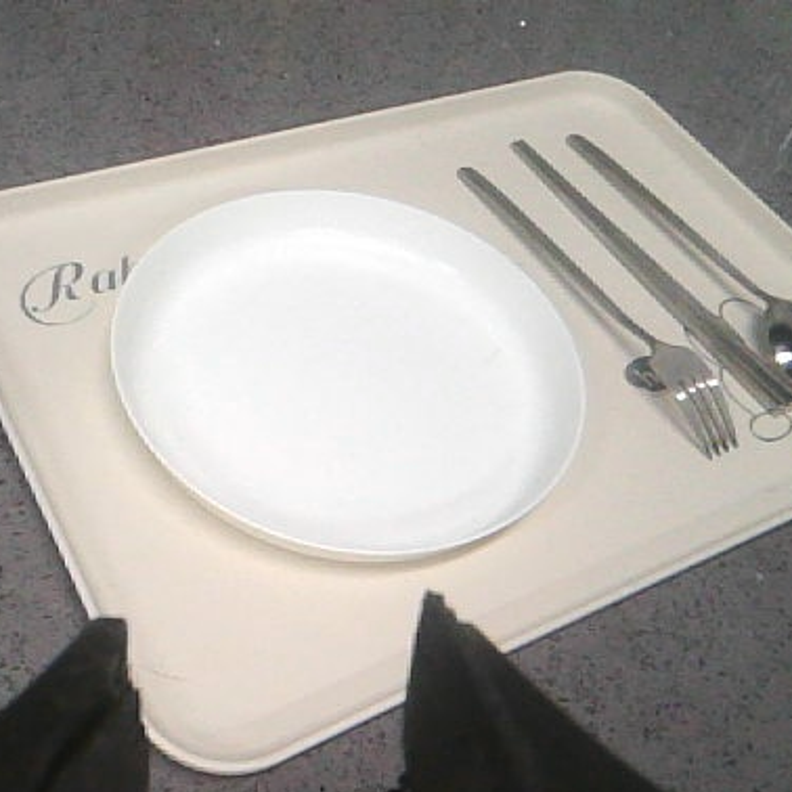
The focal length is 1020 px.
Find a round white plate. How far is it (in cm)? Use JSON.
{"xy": [350, 376], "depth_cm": 40.5}
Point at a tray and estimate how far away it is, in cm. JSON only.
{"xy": [271, 648], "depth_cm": 33.6}
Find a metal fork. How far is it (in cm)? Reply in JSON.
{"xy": [686, 376], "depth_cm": 42.9}
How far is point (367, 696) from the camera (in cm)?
32.9
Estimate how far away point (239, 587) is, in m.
0.347
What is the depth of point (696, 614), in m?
0.365
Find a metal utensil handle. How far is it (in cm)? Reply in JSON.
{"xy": [470, 177], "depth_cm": 49.0}
